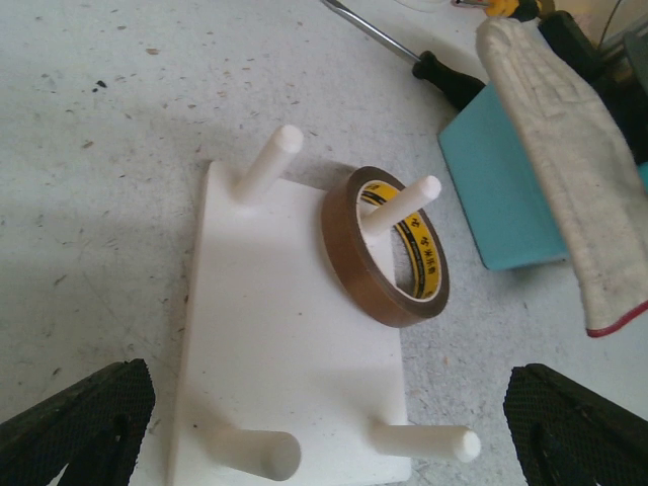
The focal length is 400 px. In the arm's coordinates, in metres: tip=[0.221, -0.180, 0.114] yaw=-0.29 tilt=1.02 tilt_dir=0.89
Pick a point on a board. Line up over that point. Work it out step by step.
Board: pixel (284, 334)
Spot straight below the gripper: (222, 411)
Offset right in the picture ≈ 0.027 m
Offset up in the picture ≈ 0.036 m
Picture right, in the arm's axes = (cos(yaw), sin(yaw)) = (cos(-0.29), sin(-0.29)) = (0.958, -0.286)
Picture up, in the arm's axes = (-sin(yaw), cos(yaw)) = (0.286, 0.958)
Move = offset right · picture right + offset up · picture up = 0.027 · (0.958, -0.286) + 0.036 · (0.286, 0.958) = (0.036, 0.027) m
New position = tip + move = (0.221, -0.180) + (0.036, 0.027) = (0.257, -0.153) m
Length of the move = √(0.036² + 0.027²) = 0.045 m
Lined up to begin with (within 0.02 m)? 0.045 ≥ 0.02, so no
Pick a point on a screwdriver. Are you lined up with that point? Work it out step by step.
Screwdriver: pixel (451, 81)
Spot straight below the gripper: (222, 411)
Offset right in the picture ≈ 0.177 m
Offset up in the picture ≈ 0.288 m
Picture right, in the arm's axes = (cos(yaw), sin(yaw)) = (cos(-0.29), sin(-0.29)) = (0.958, -0.286)
Picture up, in the arm's axes = (-sin(yaw), cos(yaw)) = (0.286, 0.958)
Move = offset right · picture right + offset up · picture up = 0.177 · (0.958, -0.286) + 0.288 · (0.286, 0.958) = (0.252, 0.225) m
New position = tip + move = (0.221, -0.180) + (0.252, 0.225) = (0.473, 0.045) m
Length of the move = √(0.252² + 0.225²) = 0.338 m
Lined up (within 0.02 m)? 0.338 ≥ 0.02, so no
